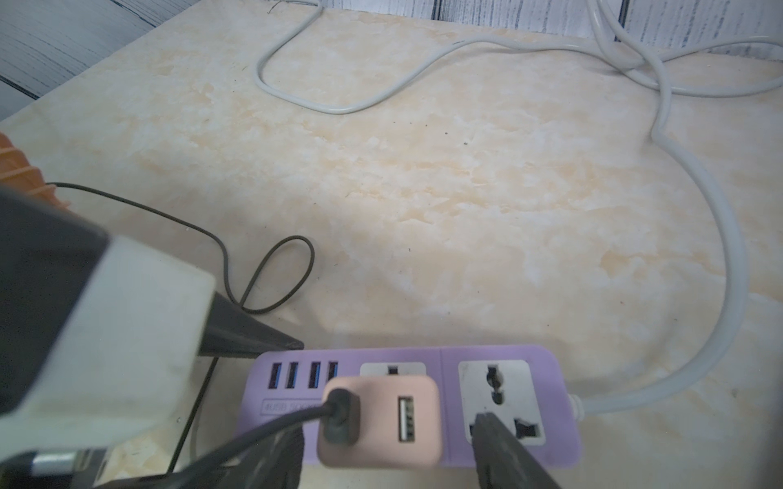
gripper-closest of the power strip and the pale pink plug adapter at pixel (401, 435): The pale pink plug adapter.
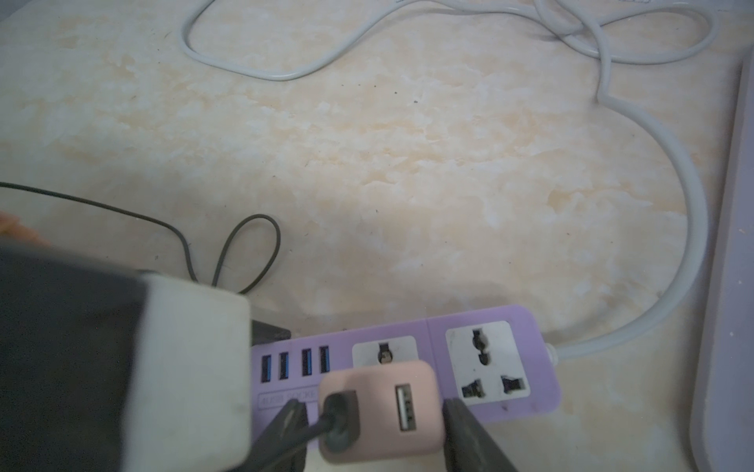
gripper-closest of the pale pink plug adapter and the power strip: The pale pink plug adapter.
